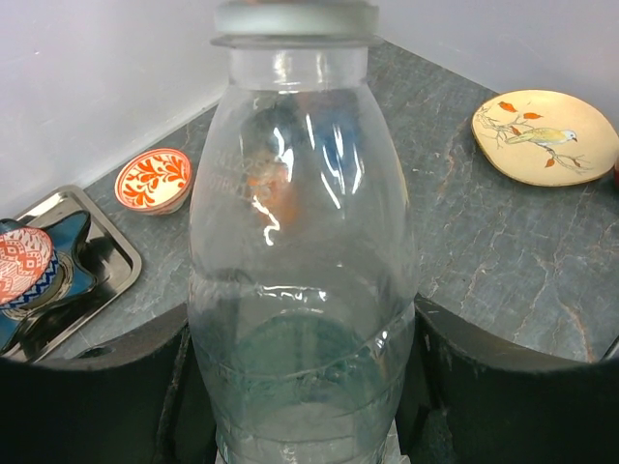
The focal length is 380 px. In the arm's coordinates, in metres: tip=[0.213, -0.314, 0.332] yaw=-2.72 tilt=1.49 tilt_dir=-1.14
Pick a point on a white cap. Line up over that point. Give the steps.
White cap: at (344, 18)
Going straight down, the gripper lands at: (311, 280)
Error right in the picture ~ 0.018 m
Error up in the picture ~ -0.002 m
Picture right, in the arm's axes = (cos(yaw), sin(yaw)) = (cos(-2.72), sin(-2.72)) = (-0.912, -0.409)
Picture up, in the arm's axes = (-sin(yaw), cos(yaw)) = (0.409, -0.912)
Move = error right * picture right + error up * picture up = 0.018 * (-0.912, -0.409) + (-0.002) * (0.409, -0.912) = (-0.017, -0.006) m
Goal = tip + move = (0.213, -0.314) + (-0.017, -0.006) = (0.196, -0.320) m
Distance to move = sqrt((-0.017)**2 + (-0.006)**2) = 0.018 m
Lined up before moving (within 0.02 m)? 0.018 < 0.02, so yes
